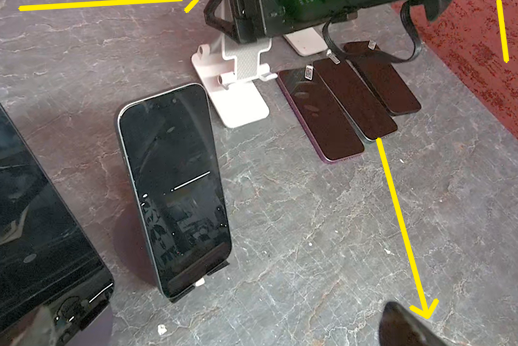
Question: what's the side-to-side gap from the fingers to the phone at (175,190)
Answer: Probably 0.030 m left.

